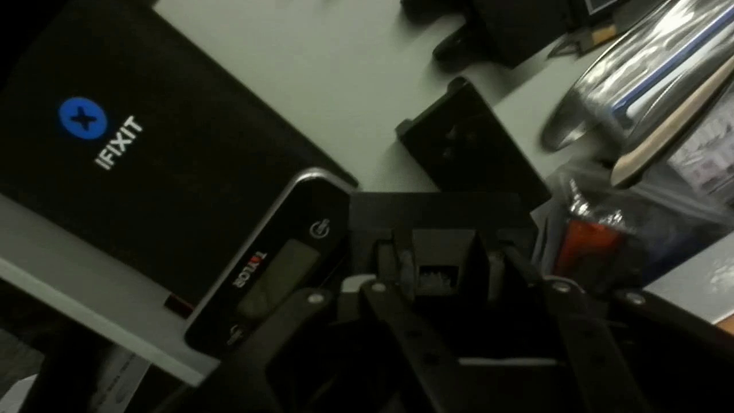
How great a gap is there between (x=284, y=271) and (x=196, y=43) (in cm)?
13.5

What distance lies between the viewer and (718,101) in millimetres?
203

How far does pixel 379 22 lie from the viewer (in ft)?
0.738

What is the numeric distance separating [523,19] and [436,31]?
4.8 cm

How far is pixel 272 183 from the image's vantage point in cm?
23.5

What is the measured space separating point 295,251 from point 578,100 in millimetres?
183

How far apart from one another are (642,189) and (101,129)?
0.943 ft

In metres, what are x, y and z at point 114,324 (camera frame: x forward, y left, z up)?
(0.243, 0.147, -0.067)

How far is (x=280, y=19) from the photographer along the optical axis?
0.725ft

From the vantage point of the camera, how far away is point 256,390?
0.085 meters

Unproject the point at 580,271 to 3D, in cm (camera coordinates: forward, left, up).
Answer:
(26.8, -13.5, -4.0)

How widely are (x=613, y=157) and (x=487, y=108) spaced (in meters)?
0.114

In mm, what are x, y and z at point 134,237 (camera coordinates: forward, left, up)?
(241, 134, -16)

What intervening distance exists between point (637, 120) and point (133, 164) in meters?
0.260

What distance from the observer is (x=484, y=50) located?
22.1 centimetres

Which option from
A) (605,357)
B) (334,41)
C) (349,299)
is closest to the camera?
(605,357)

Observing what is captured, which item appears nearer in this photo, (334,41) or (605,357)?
(605,357)

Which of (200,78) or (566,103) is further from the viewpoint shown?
(566,103)

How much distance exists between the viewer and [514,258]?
149 mm

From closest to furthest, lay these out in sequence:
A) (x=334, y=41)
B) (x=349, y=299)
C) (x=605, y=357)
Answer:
(x=605, y=357)
(x=349, y=299)
(x=334, y=41)

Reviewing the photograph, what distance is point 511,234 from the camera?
0.535ft

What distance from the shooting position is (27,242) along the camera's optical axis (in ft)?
0.775

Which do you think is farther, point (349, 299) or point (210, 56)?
point (210, 56)
